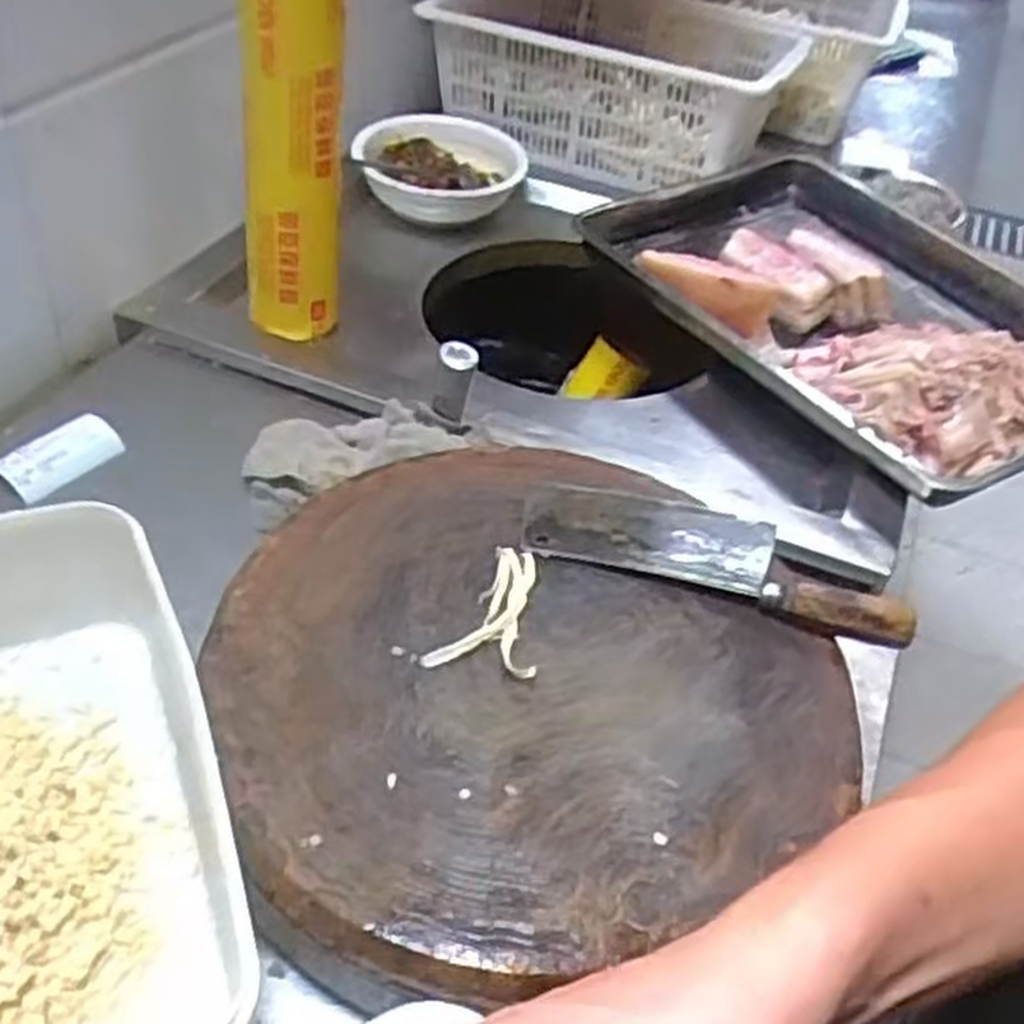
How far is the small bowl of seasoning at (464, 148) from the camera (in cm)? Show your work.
Edges: (351, 158), (528, 158)
Actual size ≈ 23.0 cm
Apparent size = 528 - 351 = 177 px
Focal length ≈ 1020 px
Distance from the camera = focal length · actual size / apparent size = 1020 · 23.0 / 177 = 132.5 cm
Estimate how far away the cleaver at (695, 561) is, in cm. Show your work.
Edges: (524, 505), (915, 610)
Actual size ≈ 29.3 cm
Apparent size = √((915 - 524)² + (610 - 505)²) = 405 px
Distance from the camera = focal length · actual size / apparent size = 1020 · 29.3 / 405 = 73.8 cm
